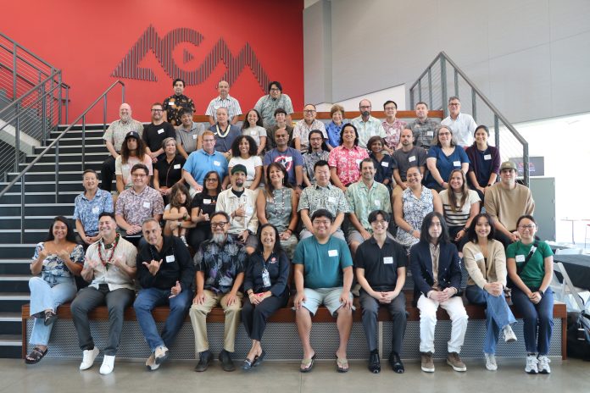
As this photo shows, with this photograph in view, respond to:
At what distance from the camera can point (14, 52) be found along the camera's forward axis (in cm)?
748

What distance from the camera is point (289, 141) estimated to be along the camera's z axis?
243 inches

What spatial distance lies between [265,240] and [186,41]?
8.05 meters

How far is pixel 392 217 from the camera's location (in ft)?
15.7

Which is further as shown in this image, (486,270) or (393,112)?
(393,112)

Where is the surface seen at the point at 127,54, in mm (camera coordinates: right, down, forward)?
(-3646, -3092, 9812)

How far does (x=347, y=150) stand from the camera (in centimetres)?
534

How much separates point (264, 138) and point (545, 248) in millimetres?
3535

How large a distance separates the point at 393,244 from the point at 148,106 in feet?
25.4

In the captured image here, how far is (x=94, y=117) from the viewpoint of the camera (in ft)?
30.5

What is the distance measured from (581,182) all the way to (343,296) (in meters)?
9.48

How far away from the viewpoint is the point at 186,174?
204 inches

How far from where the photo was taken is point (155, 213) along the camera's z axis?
4680 millimetres

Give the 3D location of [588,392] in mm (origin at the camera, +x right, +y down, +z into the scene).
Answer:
(2009, 1342, 3082)

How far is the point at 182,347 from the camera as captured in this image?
3816 millimetres

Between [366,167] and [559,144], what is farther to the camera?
[559,144]

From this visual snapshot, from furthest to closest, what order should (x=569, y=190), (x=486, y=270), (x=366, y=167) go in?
(x=569, y=190), (x=366, y=167), (x=486, y=270)

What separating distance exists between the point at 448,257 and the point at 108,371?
2901 millimetres

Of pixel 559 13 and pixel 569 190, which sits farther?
pixel 569 190

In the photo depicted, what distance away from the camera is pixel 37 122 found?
24.7ft

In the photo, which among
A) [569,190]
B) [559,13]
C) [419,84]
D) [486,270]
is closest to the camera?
[486,270]

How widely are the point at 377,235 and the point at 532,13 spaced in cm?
612

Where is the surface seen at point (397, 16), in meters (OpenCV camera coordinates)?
(2.36, -4.12, 10.31)
